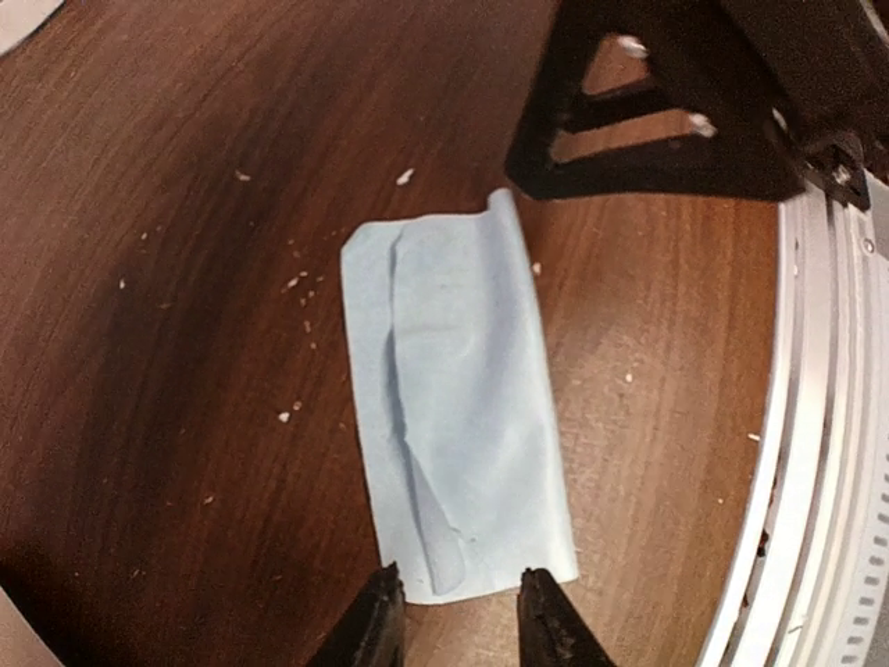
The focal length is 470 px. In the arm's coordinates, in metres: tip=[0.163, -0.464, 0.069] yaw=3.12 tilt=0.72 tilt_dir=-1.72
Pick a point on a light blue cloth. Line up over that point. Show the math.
Light blue cloth: at (459, 431)
Spot straight below the gripper: (442, 553)
Error right in the picture ≈ 0.005 m
Error up in the picture ≈ 0.042 m
Picture right, in the arm's axes = (cos(yaw), sin(yaw)) = (cos(3.12), sin(3.12)) = (-1.000, 0.022)
Picture up, in the arm's axes = (-sin(yaw), cos(yaw)) = (-0.022, -1.000)
Move = error right × picture right + error up × picture up = 0.005 × (-1.000, 0.022) + 0.042 × (-0.022, -1.000) = (-0.006, -0.042) m
Target = tip + move = (0.163, -0.464) + (-0.006, -0.042) = (0.157, -0.506) m
Distance to move = √((-0.006)² + (-0.042)²) = 0.042 m
Already lined up (within 0.02 m)? 0.042 ≥ 0.02, so no
